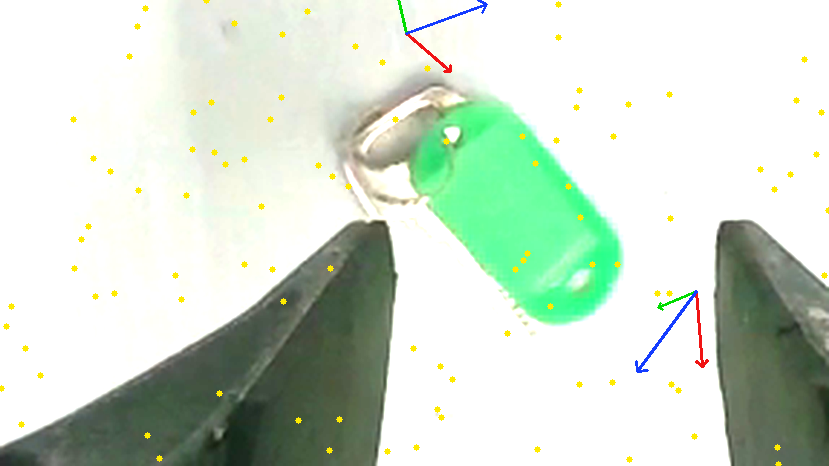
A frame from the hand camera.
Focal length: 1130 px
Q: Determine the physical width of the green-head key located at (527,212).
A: about 2.4 cm
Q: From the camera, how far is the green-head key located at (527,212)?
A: about 19.5 cm
